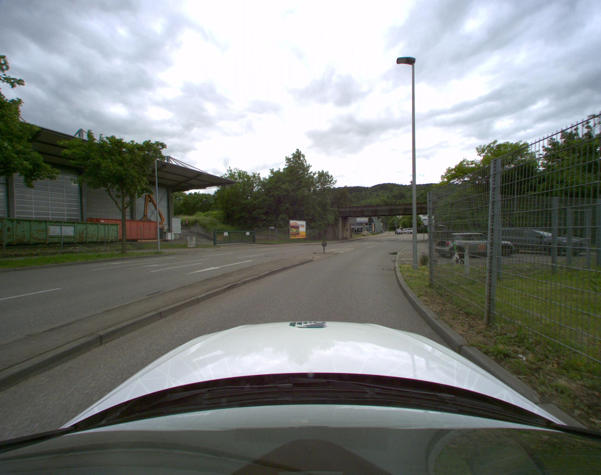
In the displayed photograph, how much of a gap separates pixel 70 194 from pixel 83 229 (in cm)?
1132

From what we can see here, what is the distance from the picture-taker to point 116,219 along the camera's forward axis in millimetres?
28468

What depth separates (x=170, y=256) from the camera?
16.8 metres

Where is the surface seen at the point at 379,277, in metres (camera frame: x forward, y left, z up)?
(8.24, -2.73, -1.49)

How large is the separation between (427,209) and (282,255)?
39.2 ft

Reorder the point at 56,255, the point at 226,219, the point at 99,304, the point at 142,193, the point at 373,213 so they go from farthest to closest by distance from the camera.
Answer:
the point at 226,219
the point at 373,213
the point at 142,193
the point at 56,255
the point at 99,304

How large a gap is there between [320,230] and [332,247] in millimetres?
15317

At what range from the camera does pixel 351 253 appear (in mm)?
17332

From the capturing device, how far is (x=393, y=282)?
735 centimetres

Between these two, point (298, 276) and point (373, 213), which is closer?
point (298, 276)

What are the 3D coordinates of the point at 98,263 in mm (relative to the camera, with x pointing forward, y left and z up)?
(13139, 12023, -1549)

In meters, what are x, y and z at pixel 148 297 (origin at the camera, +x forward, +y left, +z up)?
(5.04, 3.49, -1.36)

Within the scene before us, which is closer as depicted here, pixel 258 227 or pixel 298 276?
pixel 298 276

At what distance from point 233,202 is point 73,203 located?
21489mm

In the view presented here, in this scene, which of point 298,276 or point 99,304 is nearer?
point 99,304

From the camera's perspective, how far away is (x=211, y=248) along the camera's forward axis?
23.5m

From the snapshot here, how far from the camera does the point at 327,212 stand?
4199cm

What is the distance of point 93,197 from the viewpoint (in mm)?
26304

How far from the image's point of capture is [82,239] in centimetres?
1771

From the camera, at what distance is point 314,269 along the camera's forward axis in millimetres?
9980

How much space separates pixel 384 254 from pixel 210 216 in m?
48.4

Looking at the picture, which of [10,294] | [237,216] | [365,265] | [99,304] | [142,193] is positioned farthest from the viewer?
[237,216]

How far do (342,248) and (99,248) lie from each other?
2098 cm
